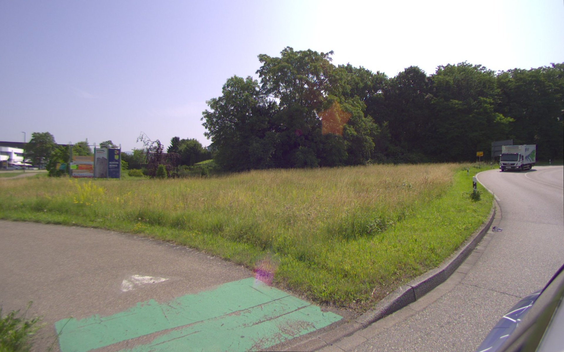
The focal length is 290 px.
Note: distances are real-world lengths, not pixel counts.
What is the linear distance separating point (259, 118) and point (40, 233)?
1585 inches

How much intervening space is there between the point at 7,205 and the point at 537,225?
53.0ft

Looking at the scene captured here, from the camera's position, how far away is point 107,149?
37.1m

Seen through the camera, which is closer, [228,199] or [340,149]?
[228,199]

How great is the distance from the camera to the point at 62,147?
40357mm

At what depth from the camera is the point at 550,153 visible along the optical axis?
6397cm

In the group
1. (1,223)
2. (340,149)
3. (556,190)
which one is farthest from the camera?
(340,149)

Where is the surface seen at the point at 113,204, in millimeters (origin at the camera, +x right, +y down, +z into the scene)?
(-5182, 982, 9195)

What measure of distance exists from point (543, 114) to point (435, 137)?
23.4 m

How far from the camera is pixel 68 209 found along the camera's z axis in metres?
8.99

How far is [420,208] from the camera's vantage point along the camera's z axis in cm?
953

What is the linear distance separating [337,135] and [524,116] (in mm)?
52666

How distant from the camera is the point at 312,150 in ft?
140

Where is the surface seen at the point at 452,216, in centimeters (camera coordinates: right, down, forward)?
(495, 119, 830)

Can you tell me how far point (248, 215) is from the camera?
6634 millimetres

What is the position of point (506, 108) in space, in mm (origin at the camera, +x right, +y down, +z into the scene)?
(49914, -13525, 63709)

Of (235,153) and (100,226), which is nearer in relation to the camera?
(100,226)

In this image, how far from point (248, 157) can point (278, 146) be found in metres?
5.21

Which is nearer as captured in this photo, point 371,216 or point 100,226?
point 371,216

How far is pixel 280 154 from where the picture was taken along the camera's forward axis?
1733 inches

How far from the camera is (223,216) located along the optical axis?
6893 mm

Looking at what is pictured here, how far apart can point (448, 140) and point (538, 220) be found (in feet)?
205

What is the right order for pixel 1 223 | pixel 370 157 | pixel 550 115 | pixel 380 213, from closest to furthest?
pixel 380 213
pixel 1 223
pixel 370 157
pixel 550 115
